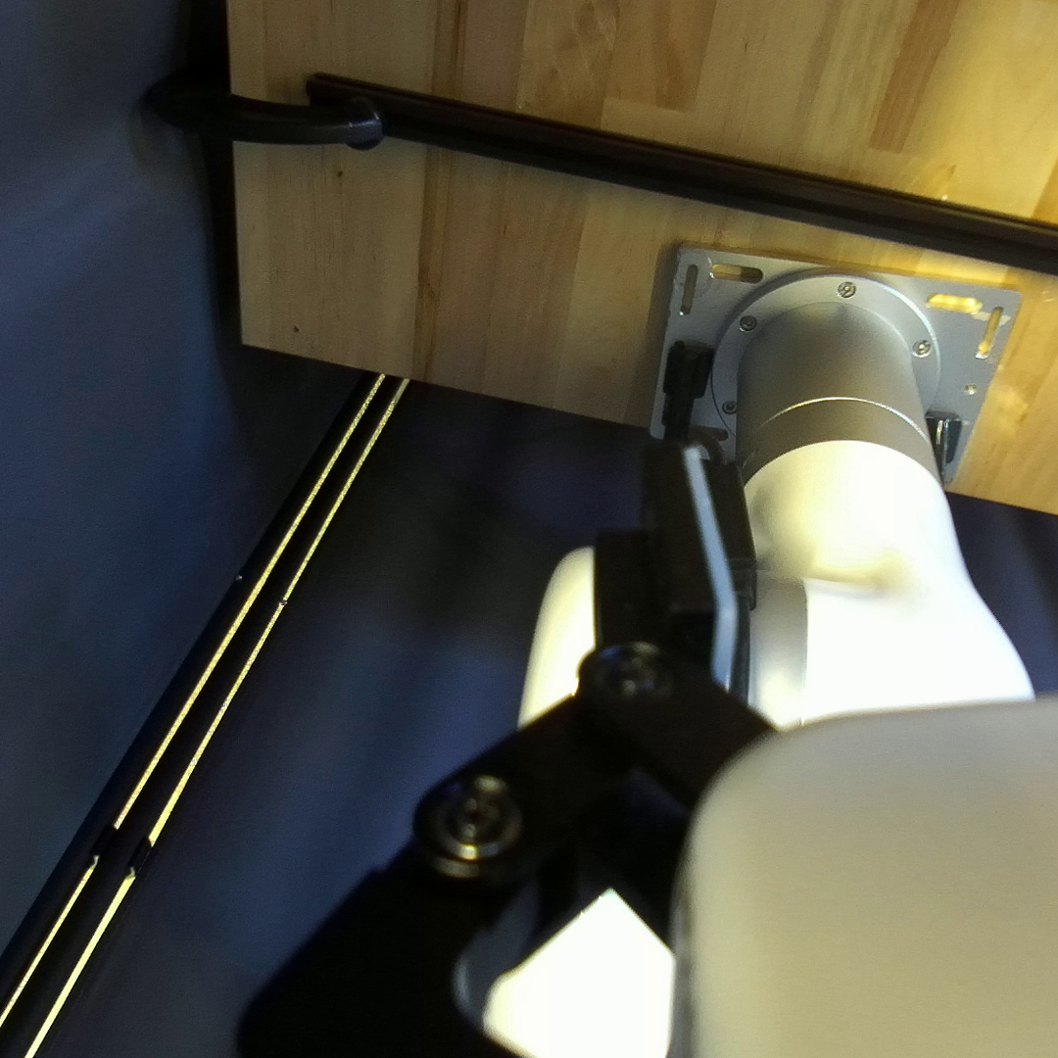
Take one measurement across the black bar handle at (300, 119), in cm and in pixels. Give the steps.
Physical size ≈ 12.0 cm
Edge pixels: (145, 97), (384, 131)
Apparent size = √((384 − 145)² + (131 − 97)²) = 241 px
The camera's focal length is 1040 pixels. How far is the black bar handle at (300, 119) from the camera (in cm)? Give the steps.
Depth = focal length × physical size ÷ apparent size = 1040 × 12.0 ÷ 241 = 51.8 cm
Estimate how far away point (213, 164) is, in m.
0.585
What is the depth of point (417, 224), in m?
0.577
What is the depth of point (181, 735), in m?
0.718
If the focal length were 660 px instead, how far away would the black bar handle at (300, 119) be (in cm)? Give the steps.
Depth = focal length × physical size ÷ apparent size = 660 × 12.0 ÷ 241 = 32.9 cm
